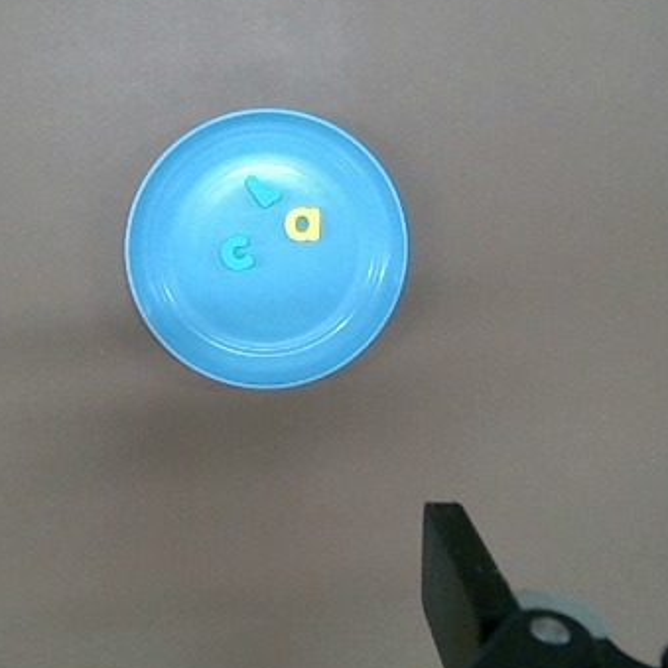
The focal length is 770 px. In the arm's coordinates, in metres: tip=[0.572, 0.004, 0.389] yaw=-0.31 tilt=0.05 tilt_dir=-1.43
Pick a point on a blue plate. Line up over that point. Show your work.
Blue plate: at (267, 241)
Going straight down, the gripper lands at: (224, 248)
Offset right in the image ≈ 0.030 m
Offset up in the image ≈ 0.003 m
Image right, in the arm's axes = (cos(yaw), sin(yaw)) = (cos(-0.31), sin(-0.31)) = (0.952, -0.305)
Image up, in the arm's axes = (-sin(yaw), cos(yaw)) = (0.305, 0.952)
Move = offset right × image right + offset up × image up = 0.030 × (0.952, -0.305) + 0.003 × (0.305, 0.952) = (0.029, -0.006) m
Target = tip + move = (0.572, 0.004) + (0.029, -0.006) = (0.601, -0.002) m
Distance to move = √(0.029² + (-0.006)²) = 0.030 m
Lined up before moving (within 0.02 m)? 0.030 ≥ 0.02, so no
